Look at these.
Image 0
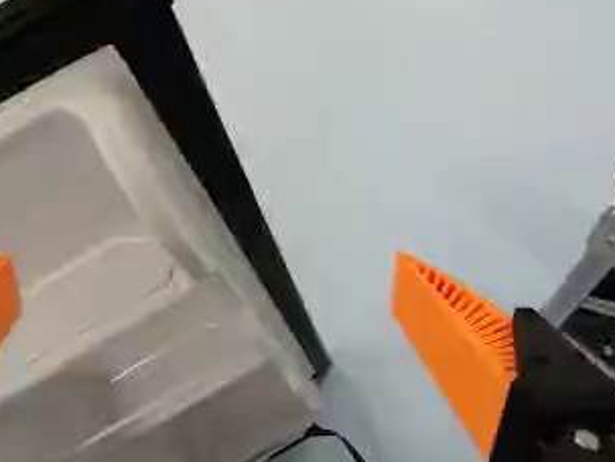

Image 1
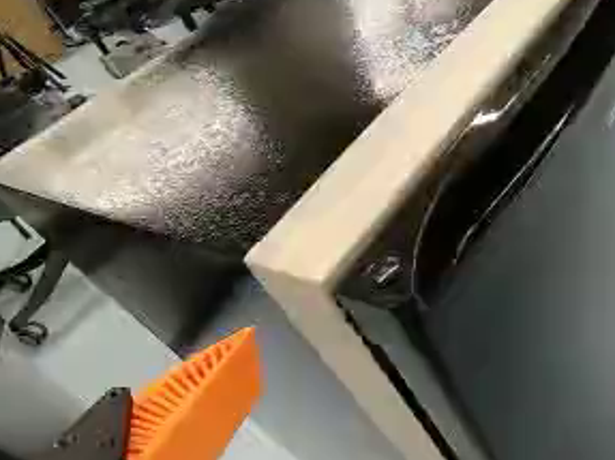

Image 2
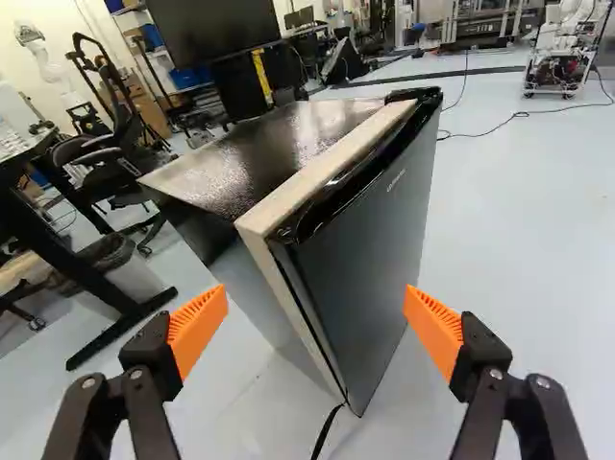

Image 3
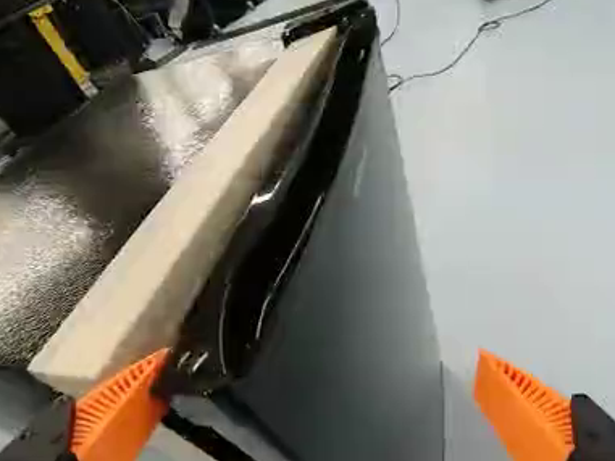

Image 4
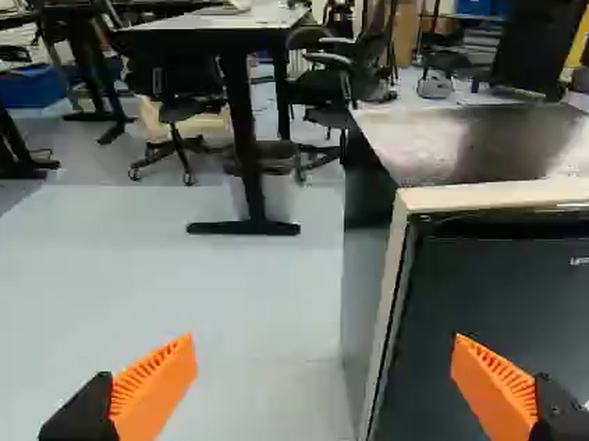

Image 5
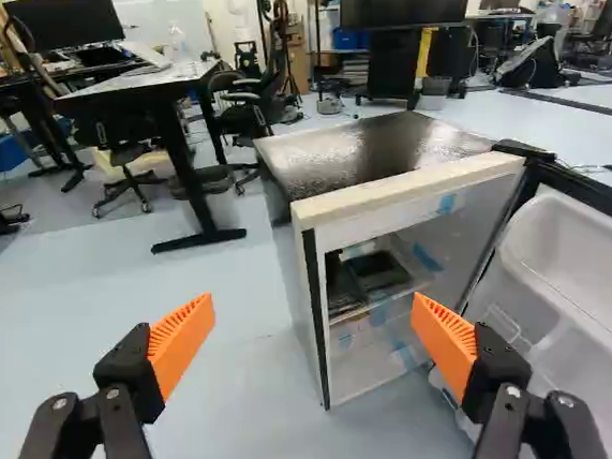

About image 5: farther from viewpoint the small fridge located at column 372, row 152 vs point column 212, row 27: point column 212, row 27
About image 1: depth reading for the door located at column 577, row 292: 28.9 cm
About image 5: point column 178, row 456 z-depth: 75.8 cm
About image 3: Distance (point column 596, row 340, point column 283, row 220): 93.9 cm
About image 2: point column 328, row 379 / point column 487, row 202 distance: 134.6 cm
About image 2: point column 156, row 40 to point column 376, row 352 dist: 447.4 cm
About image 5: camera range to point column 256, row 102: 158.3 cm
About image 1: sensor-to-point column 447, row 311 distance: 19.1 cm
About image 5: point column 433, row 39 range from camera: 360.7 cm
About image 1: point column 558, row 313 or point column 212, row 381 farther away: point column 558, row 313
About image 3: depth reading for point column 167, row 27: 535.7 cm
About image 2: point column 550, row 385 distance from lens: 9.5 cm
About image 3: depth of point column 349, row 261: 29.2 cm
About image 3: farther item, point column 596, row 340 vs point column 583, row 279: point column 583, row 279
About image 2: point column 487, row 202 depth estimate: 131.9 cm
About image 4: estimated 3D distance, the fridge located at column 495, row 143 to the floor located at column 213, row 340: 104.1 cm
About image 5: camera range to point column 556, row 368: 41.8 cm
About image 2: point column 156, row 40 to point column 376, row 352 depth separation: 237.0 cm
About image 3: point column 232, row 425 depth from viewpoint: 16.9 cm
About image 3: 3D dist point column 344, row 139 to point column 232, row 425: 21.3 cm
